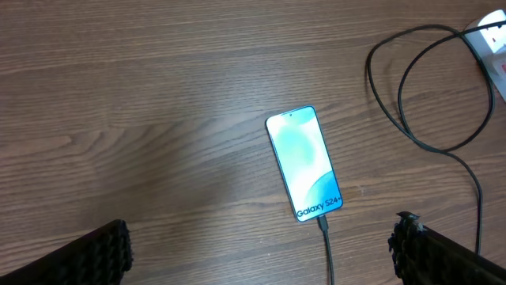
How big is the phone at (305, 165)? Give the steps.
Real span: about 15.6 cm
Endpoints: (288, 112), (321, 214)
Apparent span = sqrt((321 - 288)^2 + (214 - 112)^2) = 107 px
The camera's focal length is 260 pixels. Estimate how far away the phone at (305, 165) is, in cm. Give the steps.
Distance = focal length * real span / apparent span = 260 * 15.6 / 107 = 37.9 cm
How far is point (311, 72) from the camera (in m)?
0.384
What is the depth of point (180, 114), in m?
0.350
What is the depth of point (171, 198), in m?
0.347
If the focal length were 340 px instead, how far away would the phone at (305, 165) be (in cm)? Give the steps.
Distance = focal length * real span / apparent span = 340 * 15.6 / 107 = 49.6 cm
